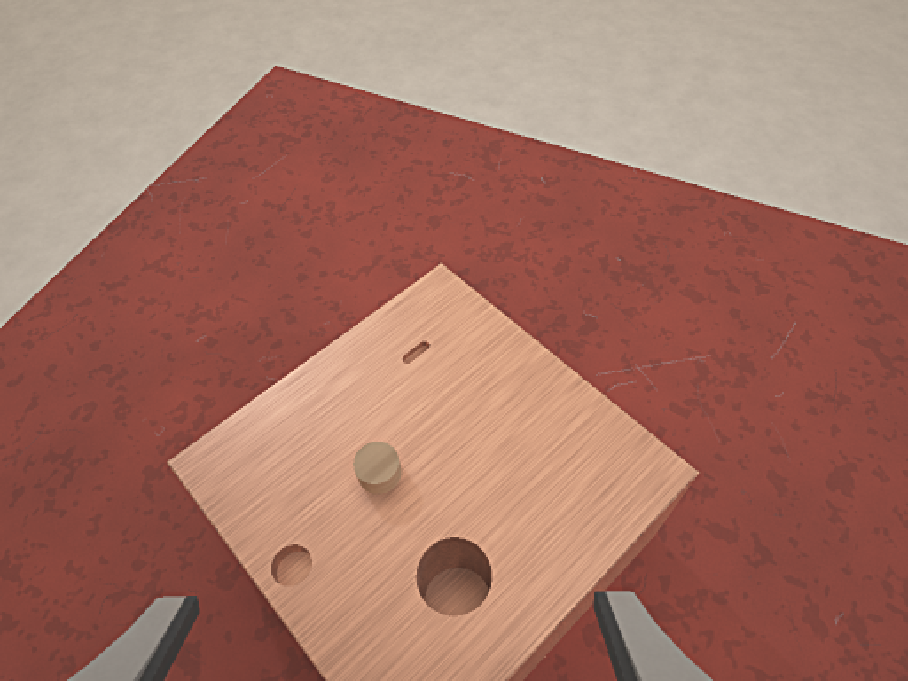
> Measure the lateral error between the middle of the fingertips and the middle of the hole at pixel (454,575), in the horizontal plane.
2.3 cm
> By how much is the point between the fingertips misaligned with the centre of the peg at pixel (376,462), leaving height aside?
5.7 cm
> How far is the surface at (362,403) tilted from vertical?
90 deg
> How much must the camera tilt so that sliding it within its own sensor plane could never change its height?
34 deg
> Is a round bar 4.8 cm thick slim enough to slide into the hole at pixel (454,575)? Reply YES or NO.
NO
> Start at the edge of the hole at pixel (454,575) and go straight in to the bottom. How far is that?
3.5 cm
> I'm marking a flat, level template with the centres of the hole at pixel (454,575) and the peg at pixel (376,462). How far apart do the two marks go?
4.2 cm
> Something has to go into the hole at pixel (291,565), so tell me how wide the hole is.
1.3 cm
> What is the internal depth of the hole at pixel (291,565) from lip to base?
0.7 cm
